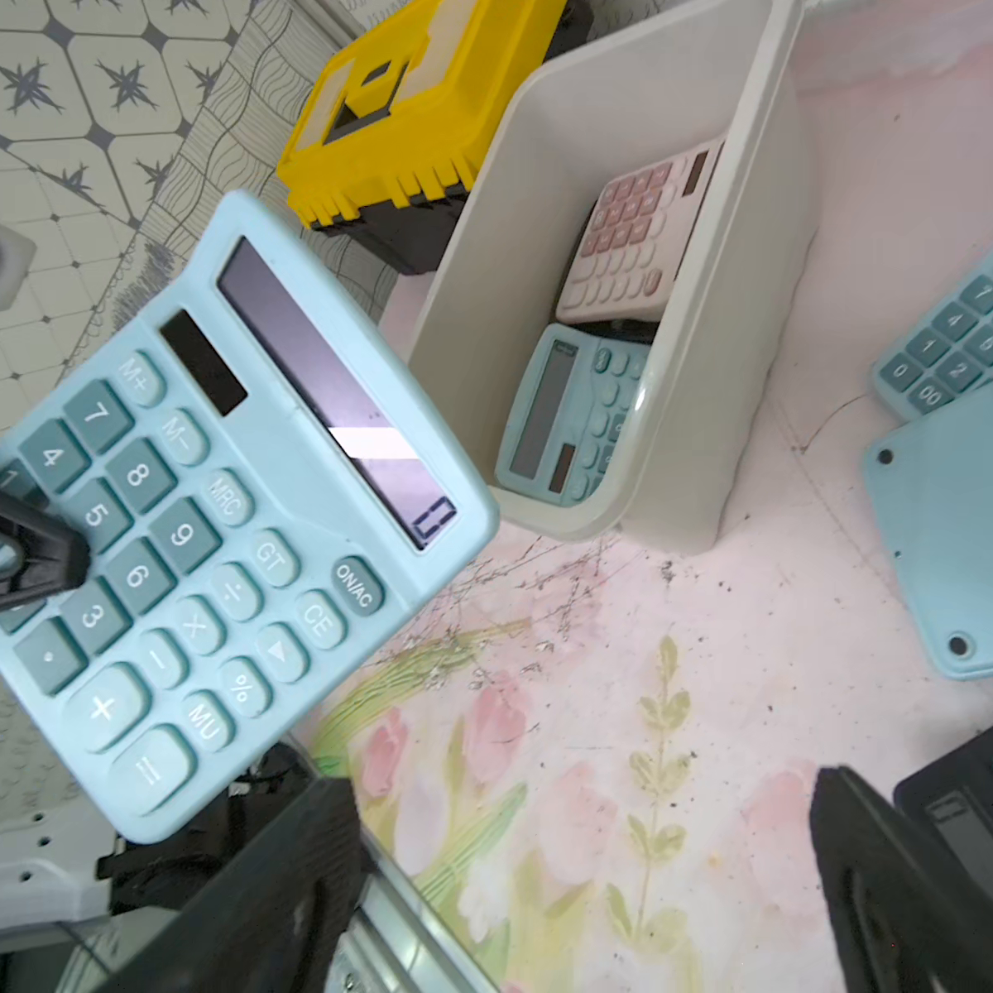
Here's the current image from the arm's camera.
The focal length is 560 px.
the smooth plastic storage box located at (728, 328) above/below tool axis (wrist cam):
2.5 centimetres up
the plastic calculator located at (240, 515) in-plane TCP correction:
9.7 centimetres to the left and 1.0 centimetres up
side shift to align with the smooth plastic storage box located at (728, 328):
7.8 centimetres to the right
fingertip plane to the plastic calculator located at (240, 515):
7.5 centimetres
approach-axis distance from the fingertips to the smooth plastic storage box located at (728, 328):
23.8 centimetres
